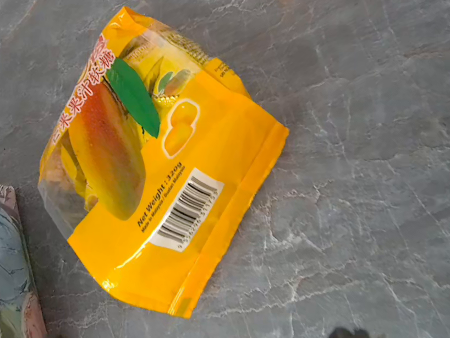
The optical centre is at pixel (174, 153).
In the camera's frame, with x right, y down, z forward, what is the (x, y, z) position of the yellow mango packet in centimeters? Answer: [-1.5, 0.2, 22.4]
